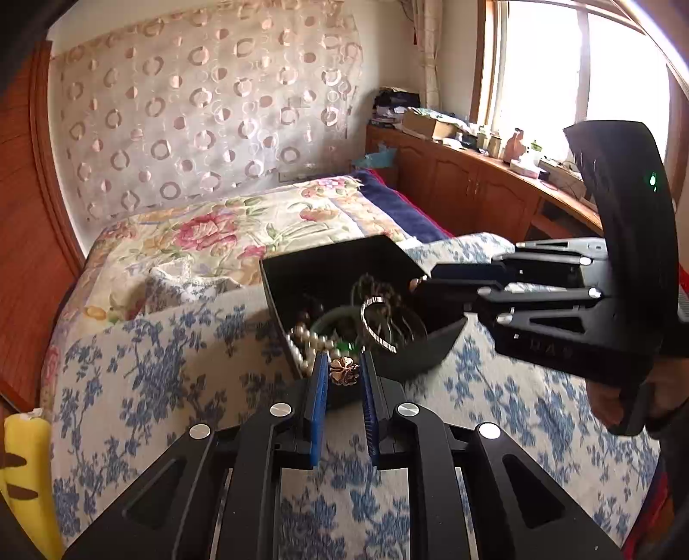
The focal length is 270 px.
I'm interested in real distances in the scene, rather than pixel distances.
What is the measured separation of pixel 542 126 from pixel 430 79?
90.8 centimetres

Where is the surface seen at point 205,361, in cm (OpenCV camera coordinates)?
(-12.3, 6.0, 20.7)

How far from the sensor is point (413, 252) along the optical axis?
339 millimetres

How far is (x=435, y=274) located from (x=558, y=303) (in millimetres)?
93

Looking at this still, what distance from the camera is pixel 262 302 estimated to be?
0.264 m

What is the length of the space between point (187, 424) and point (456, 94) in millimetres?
2263

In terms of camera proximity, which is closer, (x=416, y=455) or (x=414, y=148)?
(x=416, y=455)

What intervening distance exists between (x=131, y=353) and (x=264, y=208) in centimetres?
98.0

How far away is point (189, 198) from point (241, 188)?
0.409 meters

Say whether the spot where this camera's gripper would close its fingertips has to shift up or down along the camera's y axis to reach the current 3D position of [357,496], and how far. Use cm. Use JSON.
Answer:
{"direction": "down", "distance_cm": 9.9}

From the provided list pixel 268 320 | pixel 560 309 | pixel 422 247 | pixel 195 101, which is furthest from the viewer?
pixel 195 101

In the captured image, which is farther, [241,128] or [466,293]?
[241,128]

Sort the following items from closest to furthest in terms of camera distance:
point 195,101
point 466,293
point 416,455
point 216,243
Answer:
point 416,455
point 466,293
point 216,243
point 195,101

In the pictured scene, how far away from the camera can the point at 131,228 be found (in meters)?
0.878

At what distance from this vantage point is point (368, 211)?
3.569ft

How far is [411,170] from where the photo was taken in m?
1.665

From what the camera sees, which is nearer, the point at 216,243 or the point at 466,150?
the point at 216,243

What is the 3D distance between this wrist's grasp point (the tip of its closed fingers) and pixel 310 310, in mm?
115

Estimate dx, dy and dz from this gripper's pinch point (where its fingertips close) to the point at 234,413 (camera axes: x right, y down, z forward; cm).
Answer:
(-8.3, 5.7, 4.5)

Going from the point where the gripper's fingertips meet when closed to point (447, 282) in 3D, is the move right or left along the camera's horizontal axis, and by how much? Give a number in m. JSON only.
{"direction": "right", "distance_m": 0.062}

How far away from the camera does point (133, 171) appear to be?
1.262 metres

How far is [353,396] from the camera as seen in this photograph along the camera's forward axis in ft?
0.590

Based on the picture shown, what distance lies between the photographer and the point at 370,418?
0.074 m

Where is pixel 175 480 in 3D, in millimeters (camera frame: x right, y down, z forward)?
(-44, 49, 46)

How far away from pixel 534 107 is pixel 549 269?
74.71 inches

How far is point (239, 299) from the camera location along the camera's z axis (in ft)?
0.869

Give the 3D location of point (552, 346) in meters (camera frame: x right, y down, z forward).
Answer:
(0.081, 0.021, 0.078)
